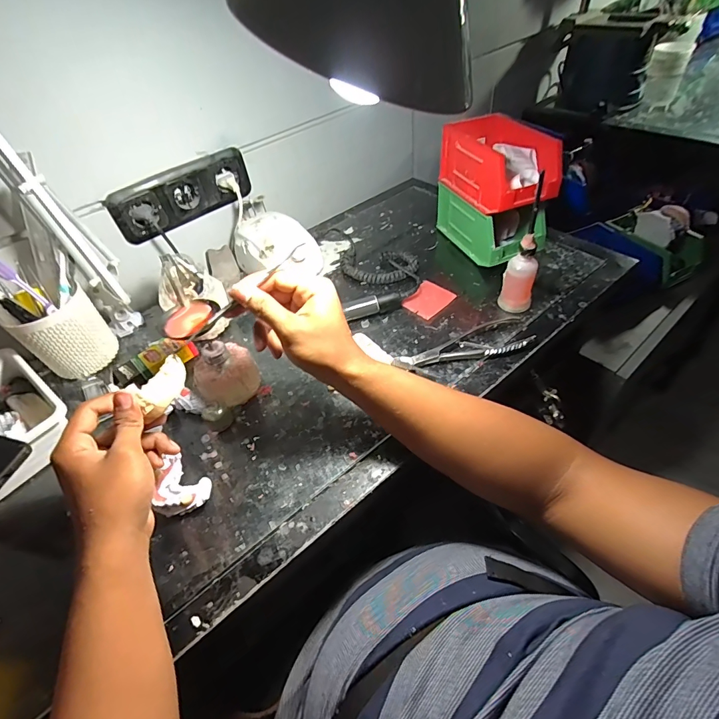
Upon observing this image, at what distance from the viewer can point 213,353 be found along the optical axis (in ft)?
1.532

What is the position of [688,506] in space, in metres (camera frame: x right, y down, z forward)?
(0.254, 0.113, 0.304)

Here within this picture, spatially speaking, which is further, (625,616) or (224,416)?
(224,416)

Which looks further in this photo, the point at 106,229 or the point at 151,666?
the point at 106,229

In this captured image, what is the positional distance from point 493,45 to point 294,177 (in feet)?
2.045

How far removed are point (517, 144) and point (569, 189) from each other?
404 mm

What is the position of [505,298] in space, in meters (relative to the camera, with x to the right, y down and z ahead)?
(0.202, -0.084, 0.545)

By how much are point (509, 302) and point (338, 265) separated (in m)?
0.284

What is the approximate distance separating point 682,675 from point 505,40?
116.4cm

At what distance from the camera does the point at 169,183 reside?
0.602m

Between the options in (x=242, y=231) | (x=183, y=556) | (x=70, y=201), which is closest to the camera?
(x=183, y=556)

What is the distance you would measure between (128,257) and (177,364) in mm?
317

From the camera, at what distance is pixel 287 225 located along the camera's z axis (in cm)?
64.7

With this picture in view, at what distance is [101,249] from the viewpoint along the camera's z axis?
1.733ft

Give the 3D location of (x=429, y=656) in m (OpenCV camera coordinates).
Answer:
(0.057, 0.240, 0.320)

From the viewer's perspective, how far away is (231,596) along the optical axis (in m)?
0.356

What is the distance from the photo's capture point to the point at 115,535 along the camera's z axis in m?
0.307

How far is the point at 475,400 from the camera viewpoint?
40.2 cm

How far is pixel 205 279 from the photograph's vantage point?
1.809 feet

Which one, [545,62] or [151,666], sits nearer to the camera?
[151,666]

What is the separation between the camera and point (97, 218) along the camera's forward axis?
0.566 m

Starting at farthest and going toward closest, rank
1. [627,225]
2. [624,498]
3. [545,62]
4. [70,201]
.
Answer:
[545,62], [627,225], [70,201], [624,498]

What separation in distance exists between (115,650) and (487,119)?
0.761m
